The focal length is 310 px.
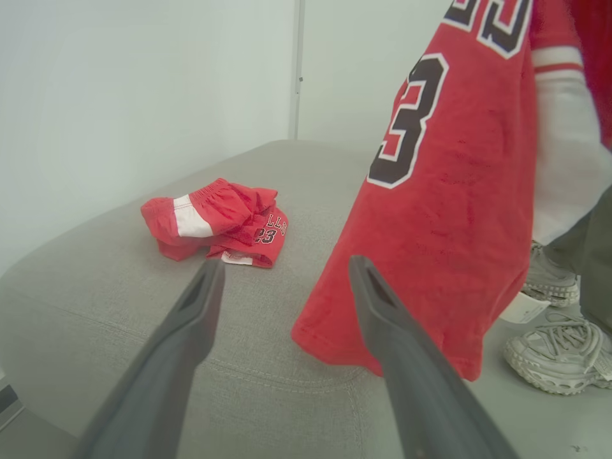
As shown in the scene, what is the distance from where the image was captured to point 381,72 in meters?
1.331

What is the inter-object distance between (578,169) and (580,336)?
0.670 meters

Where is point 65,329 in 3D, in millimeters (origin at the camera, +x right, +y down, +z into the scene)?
(-276, 115, 335)

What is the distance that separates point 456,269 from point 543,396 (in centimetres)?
68.3

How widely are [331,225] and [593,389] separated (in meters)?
0.699

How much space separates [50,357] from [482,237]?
0.466 m

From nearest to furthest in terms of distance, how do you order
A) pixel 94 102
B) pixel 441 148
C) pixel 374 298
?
pixel 374 298
pixel 441 148
pixel 94 102

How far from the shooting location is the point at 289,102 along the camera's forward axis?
5.105 ft

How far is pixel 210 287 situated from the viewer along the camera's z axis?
8.6 centimetres

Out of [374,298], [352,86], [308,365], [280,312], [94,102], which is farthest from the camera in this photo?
[352,86]

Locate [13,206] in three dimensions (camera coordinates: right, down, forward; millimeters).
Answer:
(-517, -42, 513)

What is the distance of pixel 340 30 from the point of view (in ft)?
4.383

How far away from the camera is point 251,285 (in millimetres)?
361

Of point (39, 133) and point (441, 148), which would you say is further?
point (39, 133)

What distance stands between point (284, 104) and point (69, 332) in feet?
4.556

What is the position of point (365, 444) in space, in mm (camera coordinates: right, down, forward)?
(58, 206, 288)

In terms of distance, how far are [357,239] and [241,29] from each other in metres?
1.102

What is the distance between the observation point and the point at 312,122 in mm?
1553

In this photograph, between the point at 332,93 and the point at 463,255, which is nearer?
the point at 463,255

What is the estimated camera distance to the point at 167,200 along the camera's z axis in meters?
0.384

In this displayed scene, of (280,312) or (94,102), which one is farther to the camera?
(94,102)

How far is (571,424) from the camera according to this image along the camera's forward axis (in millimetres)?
582

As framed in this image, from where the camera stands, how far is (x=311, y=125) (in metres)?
1.566
